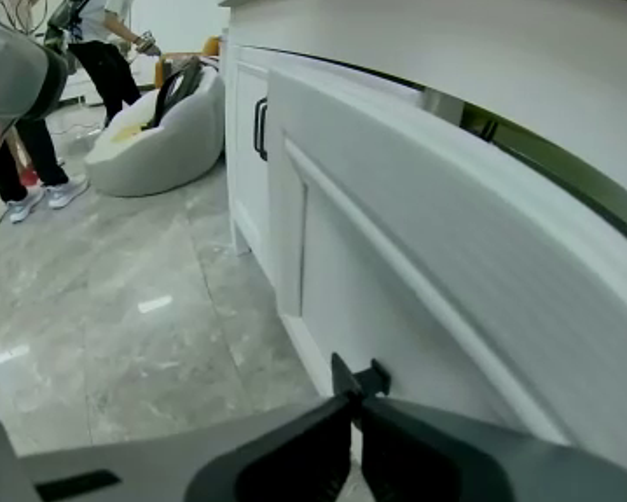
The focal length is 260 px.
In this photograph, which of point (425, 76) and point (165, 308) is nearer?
point (425, 76)

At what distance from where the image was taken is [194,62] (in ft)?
3.888

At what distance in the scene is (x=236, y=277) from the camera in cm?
92.6

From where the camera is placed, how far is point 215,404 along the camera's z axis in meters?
0.601

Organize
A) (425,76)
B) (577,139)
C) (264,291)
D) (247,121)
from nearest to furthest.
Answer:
1. (577,139)
2. (425,76)
3. (247,121)
4. (264,291)

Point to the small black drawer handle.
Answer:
(362,378)

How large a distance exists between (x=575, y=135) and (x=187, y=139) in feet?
4.768

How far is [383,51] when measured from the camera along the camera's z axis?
0.190 meters

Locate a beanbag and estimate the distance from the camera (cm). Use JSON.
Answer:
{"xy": [165, 121], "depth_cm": 112.9}

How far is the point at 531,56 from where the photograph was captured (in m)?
0.094

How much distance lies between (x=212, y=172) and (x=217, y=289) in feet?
2.973

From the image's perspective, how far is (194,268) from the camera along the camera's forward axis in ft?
3.136

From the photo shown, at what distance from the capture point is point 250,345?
731 mm

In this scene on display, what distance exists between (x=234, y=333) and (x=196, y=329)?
122 mm

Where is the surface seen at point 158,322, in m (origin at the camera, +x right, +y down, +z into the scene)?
(-0.495, 0.214, 0.778)

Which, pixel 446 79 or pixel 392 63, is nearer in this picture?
pixel 446 79

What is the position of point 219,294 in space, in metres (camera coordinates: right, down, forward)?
(-0.315, 0.140, 0.867)

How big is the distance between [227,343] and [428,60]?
776 millimetres

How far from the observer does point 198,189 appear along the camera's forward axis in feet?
4.517
